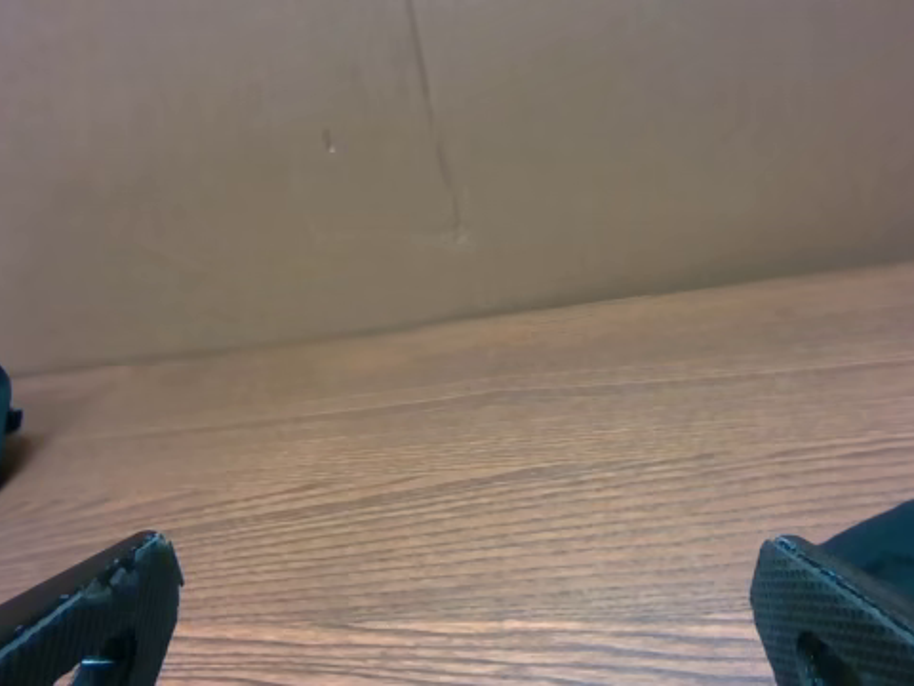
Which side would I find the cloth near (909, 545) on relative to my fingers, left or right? right
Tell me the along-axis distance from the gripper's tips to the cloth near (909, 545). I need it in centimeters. 15.4cm
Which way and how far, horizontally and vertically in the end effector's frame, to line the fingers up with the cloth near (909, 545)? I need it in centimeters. 21.0cm to the right; 13.8cm down
